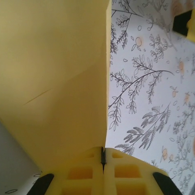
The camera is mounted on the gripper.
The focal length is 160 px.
Input: How far back from the lens is the folded paper at (50, 73)? Measure in cm. Leave out the unit.
Output: 9.9
Input: Could you estimate how far point (78, 6) is from the camera? Measure in cm. Leave out the unit.
Output: 10.8
Input: Find the depth of point (134, 53). Measure in cm. Leave out the unit.
Output: 14.9
